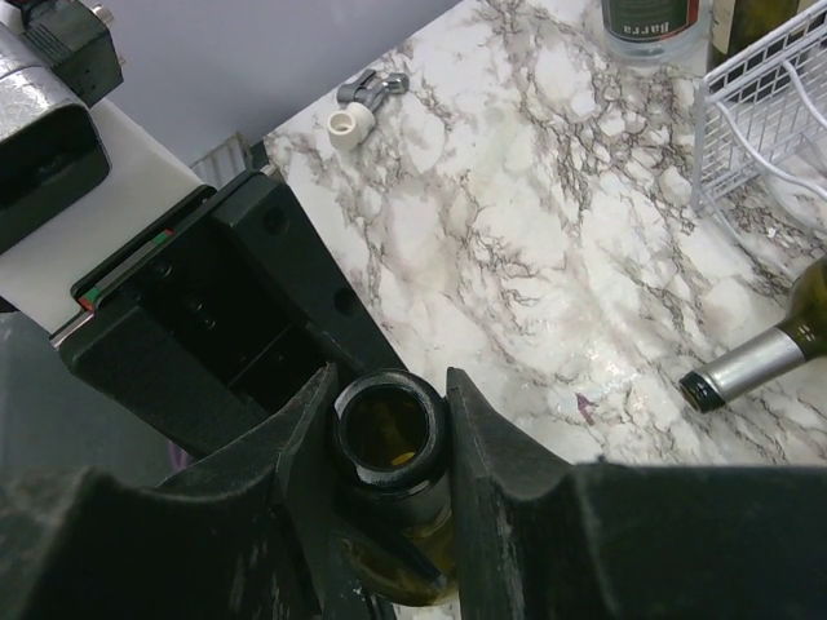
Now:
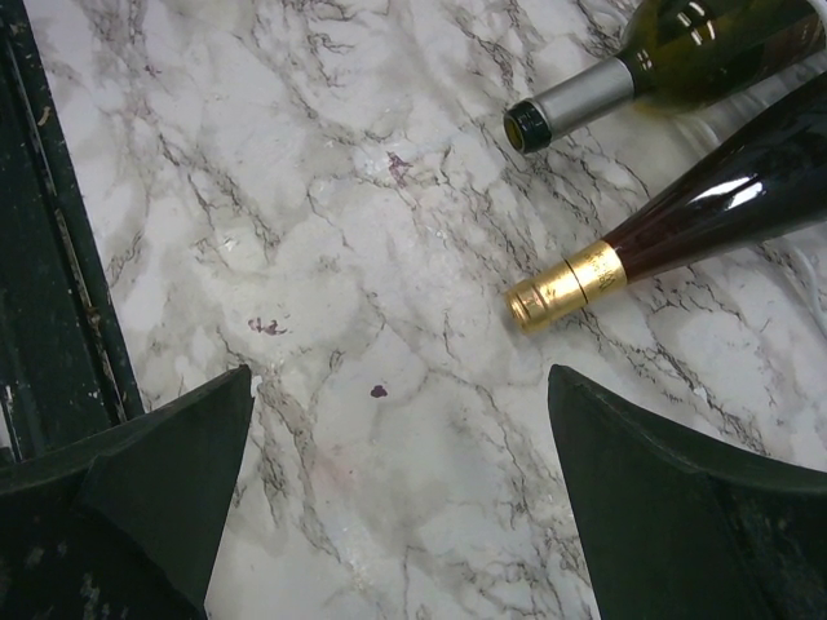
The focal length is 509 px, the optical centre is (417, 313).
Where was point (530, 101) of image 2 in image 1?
[699, 373]
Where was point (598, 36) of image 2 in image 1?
[765, 276]
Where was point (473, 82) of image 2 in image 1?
[647, 326]
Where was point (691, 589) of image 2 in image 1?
on the gripper
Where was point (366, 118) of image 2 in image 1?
[555, 362]
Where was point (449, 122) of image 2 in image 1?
[627, 364]
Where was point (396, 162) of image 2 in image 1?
[583, 402]
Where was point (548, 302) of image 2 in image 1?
hidden
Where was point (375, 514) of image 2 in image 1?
out of view
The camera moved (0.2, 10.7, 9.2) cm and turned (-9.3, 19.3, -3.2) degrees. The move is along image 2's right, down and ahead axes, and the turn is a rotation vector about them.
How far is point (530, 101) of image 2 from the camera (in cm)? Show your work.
Same point in image 1: (699, 373)
Lens distortion: small
Without the rotation = (699, 373) rotated by (9.3, -19.3, 3.2) degrees = (501, 297)
Parallax in y = 297 - 101 = 196 px
Pixels from centre = 297 - 313 = -16 px
Depth = (focal length * move down - pixels from centre * move ahead) / parallax = (509 * 10.7 - (-16) * 9.2) / 196 = (5446.3 - (-147.2)) / 196 = 5593.5 / 196 = 28.5 cm
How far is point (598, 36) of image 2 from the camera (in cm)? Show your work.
Same point in image 1: (765, 276)
Lens distortion: small
Without the rotation = (765, 276) rotated by (9.3, -19.3, 3.2) degrees = (561, 215)
Parallax in y = 215 - 36 = 179 px
Pixels from centre = 215 - 313 = -98 px
Depth = (focal length * move down - pixels from centre * move ahead) / parallax = (509 * 10.7 - (-98) * 9.2) / 179 = (5446.3 - (-901.6)) / 179 = 6347.9 / 179 = 35.5 cm
